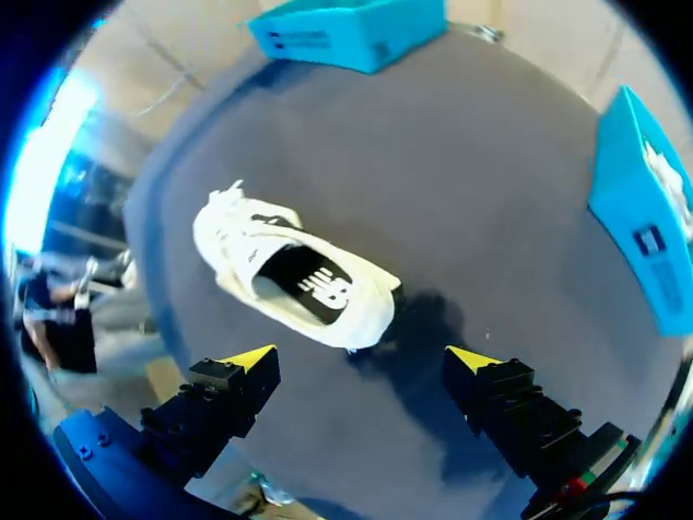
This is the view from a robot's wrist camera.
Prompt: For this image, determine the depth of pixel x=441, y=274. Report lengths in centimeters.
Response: Roughly 23.2 centimeters.

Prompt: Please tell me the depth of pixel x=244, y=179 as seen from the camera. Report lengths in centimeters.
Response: It's roughly 33.0 centimeters from the lens.

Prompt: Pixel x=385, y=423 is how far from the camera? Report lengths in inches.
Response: Estimated at 8.5 inches.

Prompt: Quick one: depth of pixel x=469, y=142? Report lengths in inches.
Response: The depth is 9.7 inches.

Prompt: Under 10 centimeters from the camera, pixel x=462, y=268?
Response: Nope

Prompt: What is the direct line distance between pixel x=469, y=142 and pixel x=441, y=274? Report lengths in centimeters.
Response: ~18.6 centimeters

